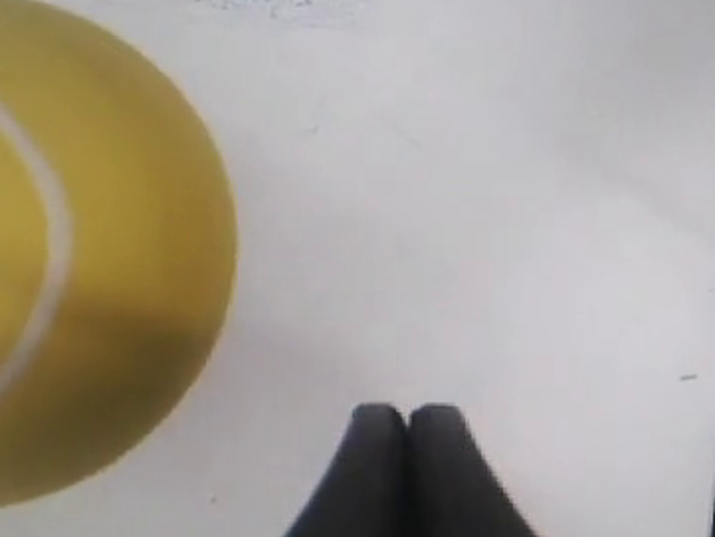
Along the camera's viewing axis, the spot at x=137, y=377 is 0.105 m out.
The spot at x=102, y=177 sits 0.099 m from the camera.
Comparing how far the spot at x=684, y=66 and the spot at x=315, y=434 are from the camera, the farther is the spot at x=684, y=66.
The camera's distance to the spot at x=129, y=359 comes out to 0.103 m.
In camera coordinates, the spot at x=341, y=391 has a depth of 0.165 m.
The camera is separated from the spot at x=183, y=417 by 0.151 m.
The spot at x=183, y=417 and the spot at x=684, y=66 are 0.162 m apart.
